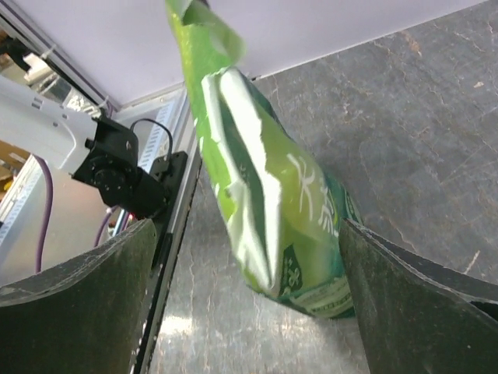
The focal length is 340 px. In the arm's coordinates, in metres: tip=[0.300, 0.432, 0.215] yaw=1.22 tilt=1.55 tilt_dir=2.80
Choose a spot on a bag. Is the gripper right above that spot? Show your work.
Bag: at (250, 163)
Going straight down, the gripper lands at: (246, 227)
Error right in the image ≈ 0.013 m
Error up in the image ≈ 0.013 m
Image right, in the arm's axes = (cos(yaw), sin(yaw)) = (cos(1.22), sin(1.22)) = (0.344, 0.939)
Image up, in the arm's axes = (-sin(yaw), cos(yaw)) = (-0.939, 0.344)
Move = error right × image right + error up × image up = 0.013 × (0.344, 0.939) + 0.013 × (-0.939, 0.344) = (-0.008, 0.017) m
Target = tip + move = (0.300, 0.432) + (-0.008, 0.017) = (0.292, 0.449) m
Distance to move = √((-0.008)² + 0.017²) = 0.019 m
Lined up (within 0.02 m)? 0.019 < 0.02, so yes
